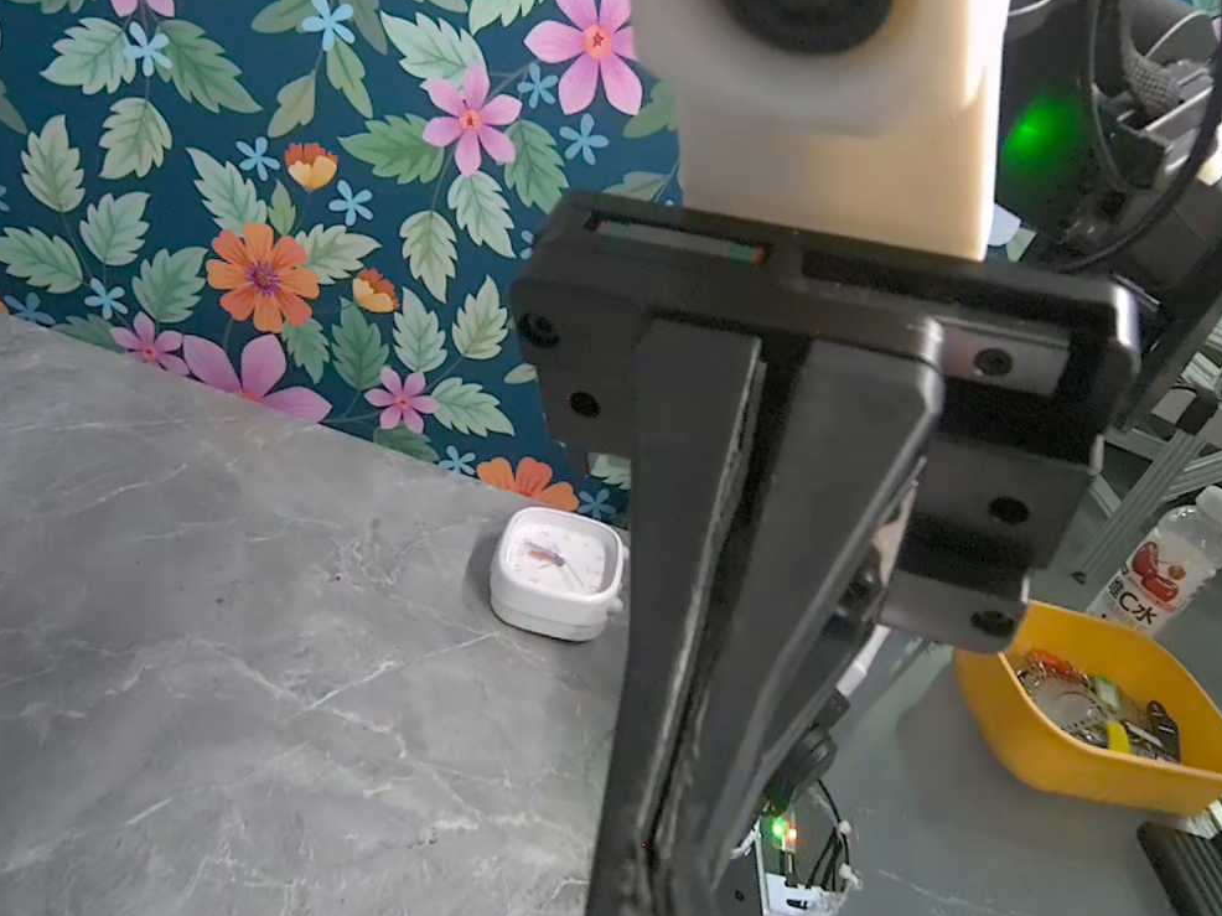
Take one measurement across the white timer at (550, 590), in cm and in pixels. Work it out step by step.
Physical span ~ 9.3 cm
Opposite edges: (540, 632), (571, 514)
Apparent span = sqrt((571 - 540)**2 + (632 - 514)**2) = 122 px
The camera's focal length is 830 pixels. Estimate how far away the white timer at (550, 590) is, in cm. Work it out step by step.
Depth = focal length * physical span / apparent span = 830 * 9.3 / 122 = 63.3 cm
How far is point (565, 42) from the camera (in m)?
0.606
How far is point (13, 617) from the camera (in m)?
0.446
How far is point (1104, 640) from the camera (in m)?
0.787
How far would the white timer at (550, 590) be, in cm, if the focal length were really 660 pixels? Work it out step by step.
Depth = focal length * physical span / apparent span = 660 * 9.3 / 122 = 50.3 cm
